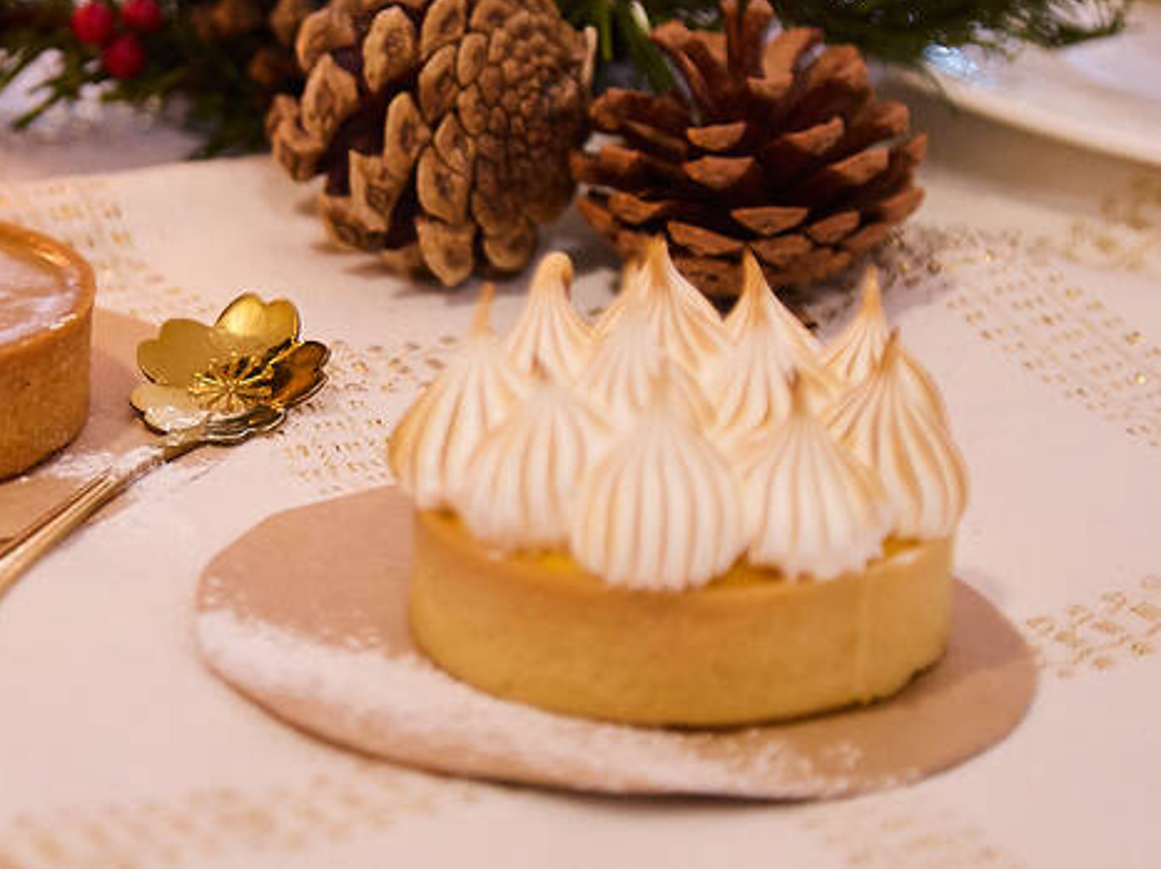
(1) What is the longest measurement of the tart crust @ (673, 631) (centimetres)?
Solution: 7.5 cm.
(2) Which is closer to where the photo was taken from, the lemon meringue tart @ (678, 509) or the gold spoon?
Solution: The lemon meringue tart.
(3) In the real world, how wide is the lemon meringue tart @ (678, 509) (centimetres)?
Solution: 7.8 cm.
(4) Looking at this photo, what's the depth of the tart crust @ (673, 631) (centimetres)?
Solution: 43.3 cm.
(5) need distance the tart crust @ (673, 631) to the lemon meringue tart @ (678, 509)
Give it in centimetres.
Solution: 1.8 cm.
